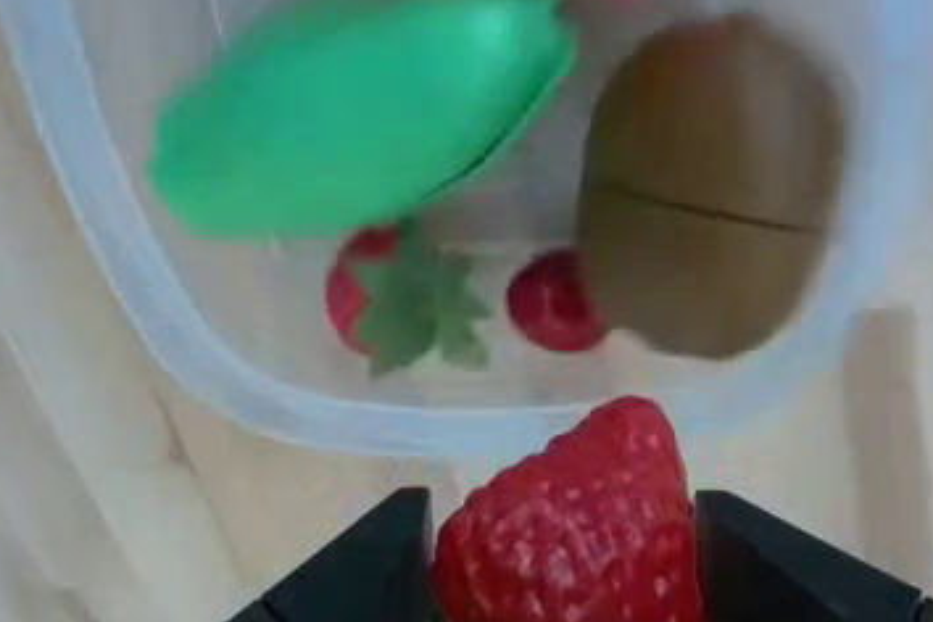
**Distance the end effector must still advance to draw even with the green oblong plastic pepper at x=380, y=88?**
Something like 3.3 in.

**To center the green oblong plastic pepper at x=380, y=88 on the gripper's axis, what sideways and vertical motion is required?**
1.4 in left and 1.9 in up should do it.

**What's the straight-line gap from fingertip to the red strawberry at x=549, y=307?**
Around 4.3 in to the red strawberry at x=549, y=307.

